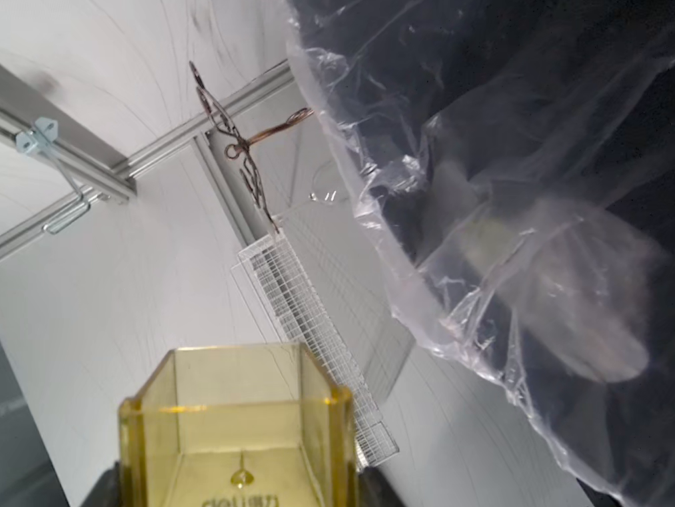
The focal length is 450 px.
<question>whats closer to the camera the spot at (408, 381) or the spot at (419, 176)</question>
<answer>The spot at (419, 176)</answer>
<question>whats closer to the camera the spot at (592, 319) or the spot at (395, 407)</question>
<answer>The spot at (592, 319)</answer>
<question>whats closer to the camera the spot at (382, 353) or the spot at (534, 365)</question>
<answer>The spot at (534, 365)</answer>
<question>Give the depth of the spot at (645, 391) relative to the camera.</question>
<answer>Approx. 16 cm</answer>
